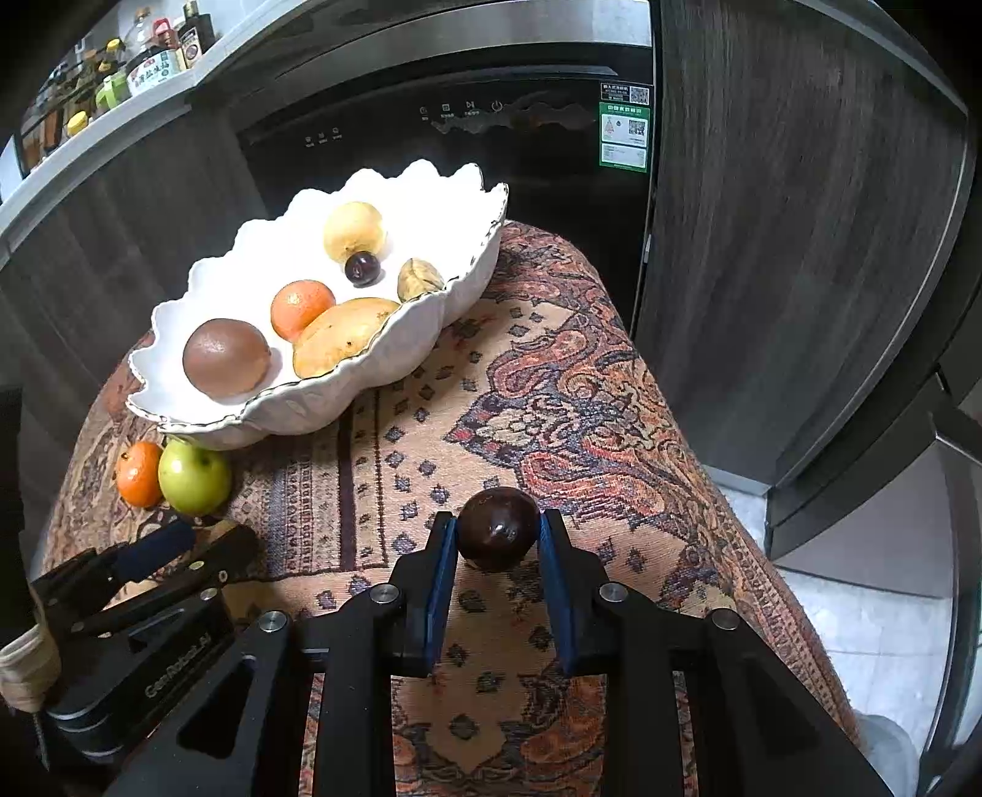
**Question:** Does the dark glossy round fruit at x=499, y=518 have a width larger than 0.04 meters?
a. Yes
b. No
**Answer:** b.

**Question:** distance from the white scalloped bowl at x=448, y=222 to the dark glossy round fruit at x=499, y=518?
a. 0.022 meters
b. 0.228 meters
c. 0.048 meters
d. 0.105 meters
**Answer:** b.

**Question:** Find the distance between the white scalloped bowl and the camera.
a. 0.484 meters
b. 0.251 meters
**Answer:** b.

